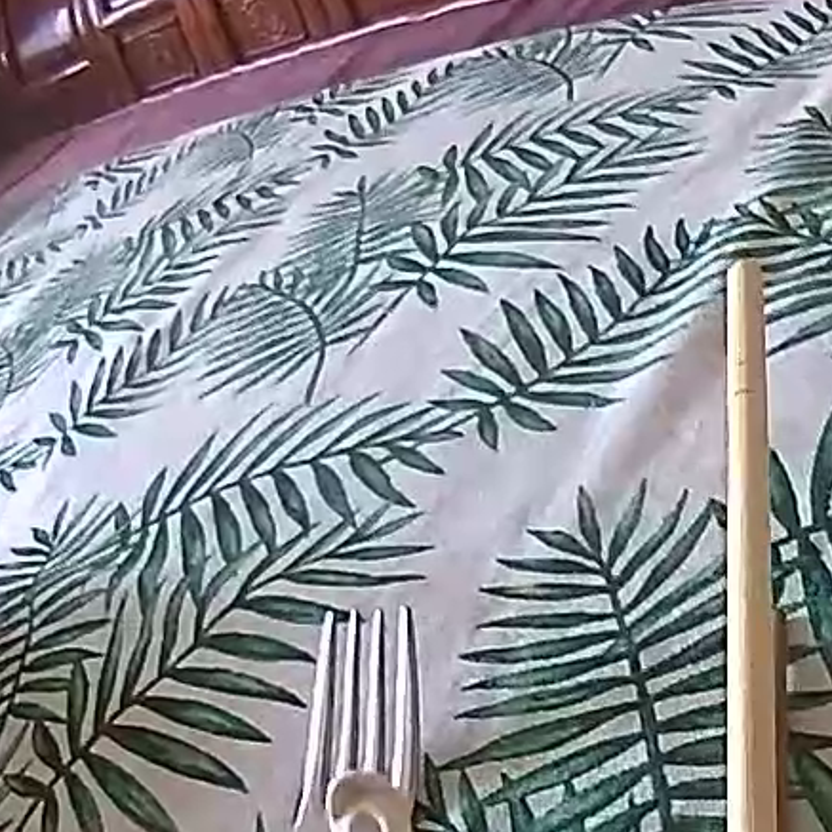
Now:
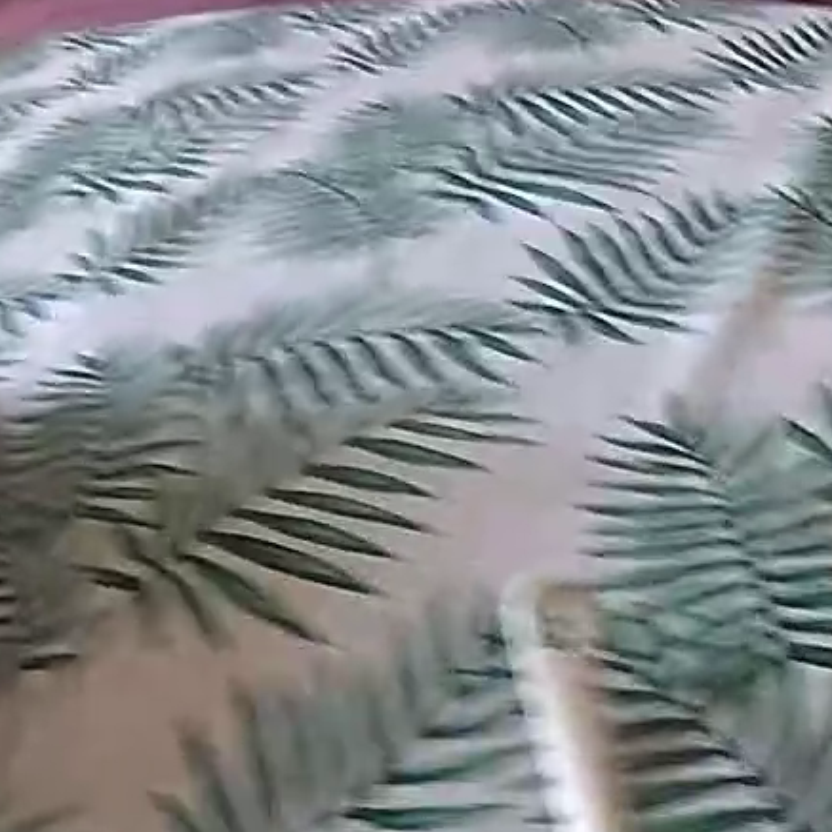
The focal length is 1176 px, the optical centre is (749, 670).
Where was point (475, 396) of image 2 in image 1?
[377, 528]
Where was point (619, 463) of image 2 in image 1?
[513, 592]
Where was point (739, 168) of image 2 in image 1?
[705, 190]
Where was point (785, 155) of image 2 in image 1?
[758, 163]
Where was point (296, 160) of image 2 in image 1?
[262, 271]
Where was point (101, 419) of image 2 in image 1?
[39, 601]
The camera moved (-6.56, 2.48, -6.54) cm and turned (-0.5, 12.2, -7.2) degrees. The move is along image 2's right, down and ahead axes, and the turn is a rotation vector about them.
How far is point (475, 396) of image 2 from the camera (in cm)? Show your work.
Match in image 1: (377, 528)
Lens distortion: too large to triangulate
Depth ≈ 31.7 cm
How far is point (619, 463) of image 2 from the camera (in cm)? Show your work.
Match in image 1: (513, 592)
Lens distortion: small
Corrected for the turn = (513, 592) rotated by (0.5, -12.2, 7.2) degrees = (250, 529)
Disparity in x = 250 - 619 = -369 px
Pixels from centre = 250 - 749 = -499 px
Depth = (focal length · move right - pixels from centre · move ahead) / disparity = (1176 · (-6.56) - (-499) · (-6.54)) / (-369) = (-7714.56 - 3263.46) / (-369) = -10978.02 / (-369) = 29.8 cm
